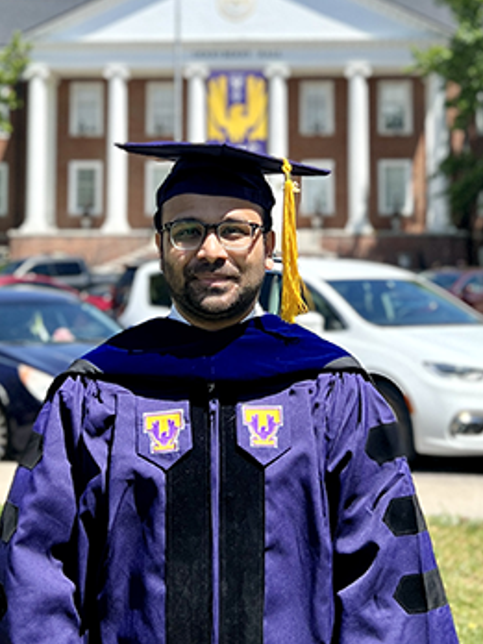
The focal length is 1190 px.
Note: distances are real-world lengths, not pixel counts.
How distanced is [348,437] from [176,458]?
1.05ft

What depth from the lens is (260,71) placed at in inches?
1980

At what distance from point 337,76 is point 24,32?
548 inches

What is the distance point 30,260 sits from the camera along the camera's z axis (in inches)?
1402

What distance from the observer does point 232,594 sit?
2.12 meters

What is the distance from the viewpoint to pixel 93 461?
7.26 feet

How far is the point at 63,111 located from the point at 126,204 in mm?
5324

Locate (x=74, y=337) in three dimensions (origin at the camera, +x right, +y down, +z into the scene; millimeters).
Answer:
(-1496, 137, 10674)

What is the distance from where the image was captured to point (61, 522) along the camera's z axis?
2180mm

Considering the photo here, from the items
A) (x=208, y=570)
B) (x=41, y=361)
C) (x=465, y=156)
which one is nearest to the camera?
(x=208, y=570)

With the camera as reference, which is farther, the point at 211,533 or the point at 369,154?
the point at 369,154

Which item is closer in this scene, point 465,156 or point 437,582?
point 437,582

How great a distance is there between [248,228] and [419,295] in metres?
8.84

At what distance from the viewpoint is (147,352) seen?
89.0 inches

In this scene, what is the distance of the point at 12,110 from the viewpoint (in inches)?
2041

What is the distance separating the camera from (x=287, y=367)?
7.29ft

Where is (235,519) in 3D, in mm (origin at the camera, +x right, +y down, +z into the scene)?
(-11, 346, 2139)

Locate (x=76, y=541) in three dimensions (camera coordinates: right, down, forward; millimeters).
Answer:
(-302, 400, 2211)

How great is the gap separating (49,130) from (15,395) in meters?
43.8

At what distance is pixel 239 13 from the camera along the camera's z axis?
50162 millimetres

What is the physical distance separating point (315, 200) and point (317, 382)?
158 feet

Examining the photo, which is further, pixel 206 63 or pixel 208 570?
pixel 206 63

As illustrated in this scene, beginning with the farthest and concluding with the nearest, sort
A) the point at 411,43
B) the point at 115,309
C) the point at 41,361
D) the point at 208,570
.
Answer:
the point at 411,43
the point at 115,309
the point at 41,361
the point at 208,570
